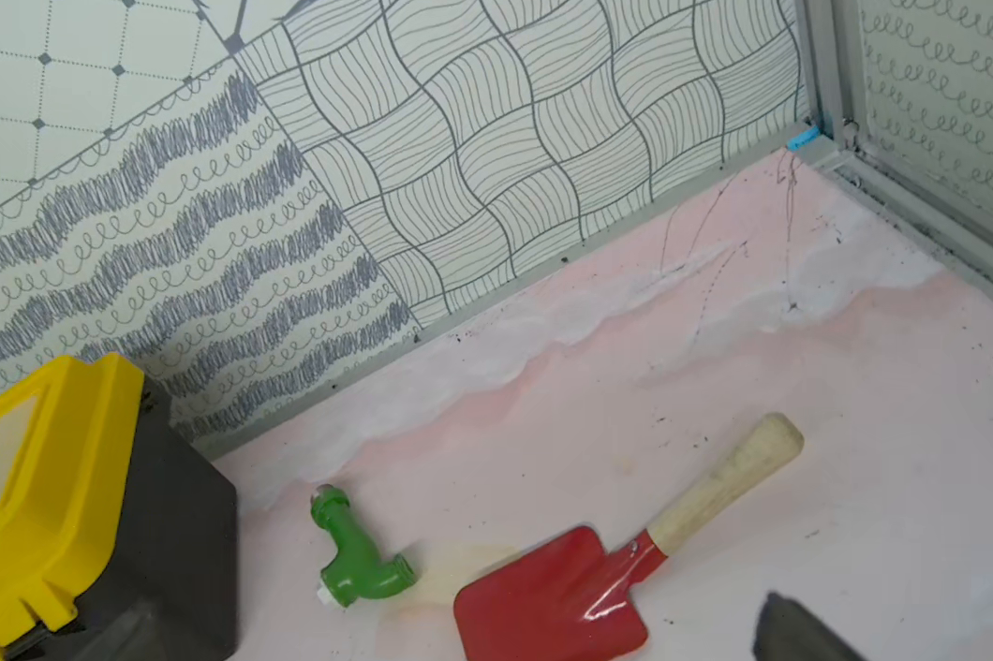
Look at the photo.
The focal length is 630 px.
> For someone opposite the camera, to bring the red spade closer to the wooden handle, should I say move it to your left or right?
left
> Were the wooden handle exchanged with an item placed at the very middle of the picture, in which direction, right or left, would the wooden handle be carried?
left
